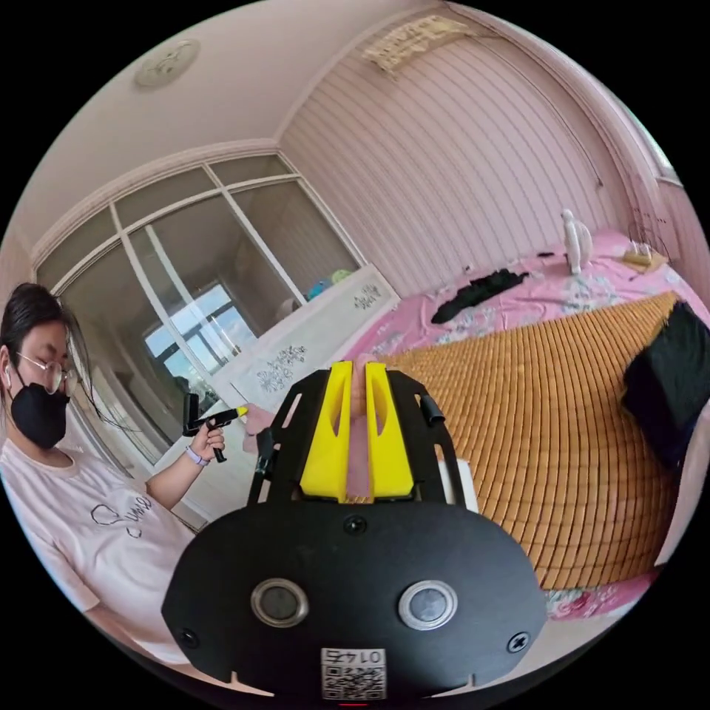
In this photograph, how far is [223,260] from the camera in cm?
158.8

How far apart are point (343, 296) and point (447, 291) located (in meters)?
1.035

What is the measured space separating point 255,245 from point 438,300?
1.834 meters

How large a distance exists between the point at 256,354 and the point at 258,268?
904 millimetres

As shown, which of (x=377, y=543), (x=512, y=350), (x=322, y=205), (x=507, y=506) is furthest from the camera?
(x=322, y=205)

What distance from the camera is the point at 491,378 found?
2.313 feet

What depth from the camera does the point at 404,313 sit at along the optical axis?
201.5 centimetres

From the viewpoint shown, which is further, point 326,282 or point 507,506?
point 326,282

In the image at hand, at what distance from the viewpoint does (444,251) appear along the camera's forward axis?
6.003 feet

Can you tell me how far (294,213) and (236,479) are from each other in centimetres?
280.4

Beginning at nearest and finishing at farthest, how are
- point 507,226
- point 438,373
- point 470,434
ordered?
point 470,434 → point 438,373 → point 507,226

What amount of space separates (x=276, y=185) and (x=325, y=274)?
4.451 ft

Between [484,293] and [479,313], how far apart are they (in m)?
0.228

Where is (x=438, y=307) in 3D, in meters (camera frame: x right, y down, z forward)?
(0.691, -0.453, 1.627)

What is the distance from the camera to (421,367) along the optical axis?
3.588 ft

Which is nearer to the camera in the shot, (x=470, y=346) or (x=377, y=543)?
(x=377, y=543)

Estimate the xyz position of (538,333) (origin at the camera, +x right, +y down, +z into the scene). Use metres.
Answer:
(0.790, -0.118, 0.686)

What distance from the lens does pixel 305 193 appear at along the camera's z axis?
206.5cm

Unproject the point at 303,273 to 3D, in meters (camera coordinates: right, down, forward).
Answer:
(-0.563, -0.941, 2.058)

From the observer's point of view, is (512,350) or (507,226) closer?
(512,350)

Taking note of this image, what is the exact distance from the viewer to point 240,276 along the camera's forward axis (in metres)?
1.683

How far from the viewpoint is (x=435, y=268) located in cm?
200.1

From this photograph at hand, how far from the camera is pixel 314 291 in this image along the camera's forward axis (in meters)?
2.098
